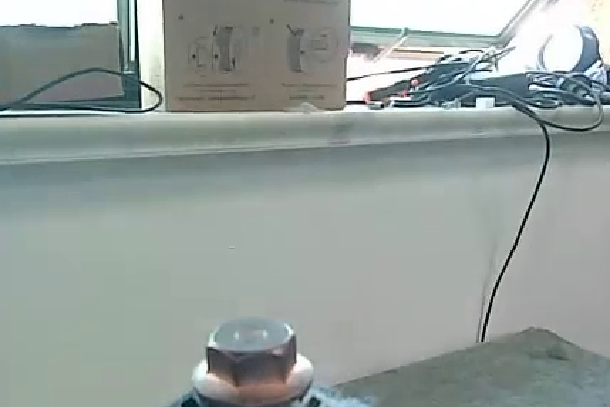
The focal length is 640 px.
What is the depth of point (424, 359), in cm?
71.6
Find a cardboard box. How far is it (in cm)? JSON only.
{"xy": [241, 32], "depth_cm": 54.7}
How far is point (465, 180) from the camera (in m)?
0.682
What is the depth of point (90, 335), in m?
0.505
